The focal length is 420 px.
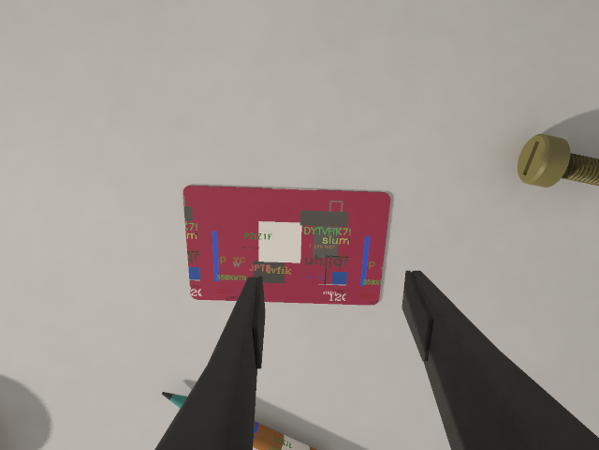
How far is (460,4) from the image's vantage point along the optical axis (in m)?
0.146

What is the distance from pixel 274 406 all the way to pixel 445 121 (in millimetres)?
160

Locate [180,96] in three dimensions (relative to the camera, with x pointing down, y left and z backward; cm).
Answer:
(-4.9, 4.5, -15.9)

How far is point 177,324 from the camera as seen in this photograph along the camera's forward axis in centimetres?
19.7

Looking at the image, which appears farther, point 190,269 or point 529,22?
point 190,269

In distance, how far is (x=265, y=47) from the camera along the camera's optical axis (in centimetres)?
15.2

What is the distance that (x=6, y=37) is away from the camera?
153 mm

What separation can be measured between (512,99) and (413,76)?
0.040 m

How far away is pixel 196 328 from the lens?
0.198 m

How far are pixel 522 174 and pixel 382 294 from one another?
77mm

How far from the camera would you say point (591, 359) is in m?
0.201

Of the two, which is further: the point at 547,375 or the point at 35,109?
the point at 547,375

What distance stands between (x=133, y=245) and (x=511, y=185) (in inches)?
6.38

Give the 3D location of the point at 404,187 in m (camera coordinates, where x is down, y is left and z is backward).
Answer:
(-0.016, -0.043, -0.170)

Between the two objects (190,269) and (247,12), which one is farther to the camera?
(190,269)

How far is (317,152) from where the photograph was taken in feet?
0.544

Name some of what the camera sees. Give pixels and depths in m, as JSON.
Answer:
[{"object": "bolt", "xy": [557, 162], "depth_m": 0.147}, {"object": "card", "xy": [286, 243], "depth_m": 0.180}]

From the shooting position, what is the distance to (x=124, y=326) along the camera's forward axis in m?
0.198
